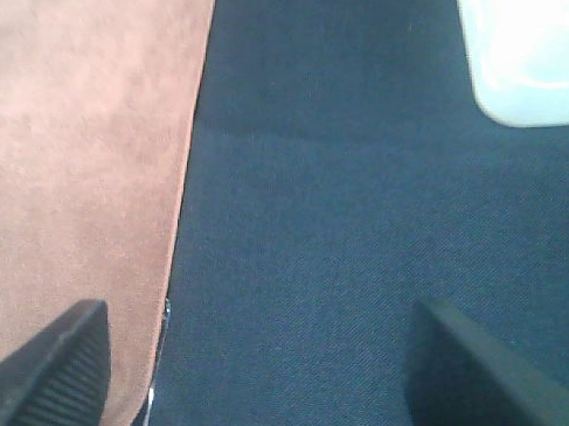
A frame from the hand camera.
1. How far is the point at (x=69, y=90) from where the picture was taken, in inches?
Approx. 19.3 inches.
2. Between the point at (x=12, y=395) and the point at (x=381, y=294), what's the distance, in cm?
Approx. 35.0 centimeters.
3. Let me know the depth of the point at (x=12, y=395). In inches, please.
Approx. 3.1 inches.
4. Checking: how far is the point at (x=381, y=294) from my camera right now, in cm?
Approx. 41.3 centimeters.
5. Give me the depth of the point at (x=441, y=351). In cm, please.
Approx. 10.4 centimeters.
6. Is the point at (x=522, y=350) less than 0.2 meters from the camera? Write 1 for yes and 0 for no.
0
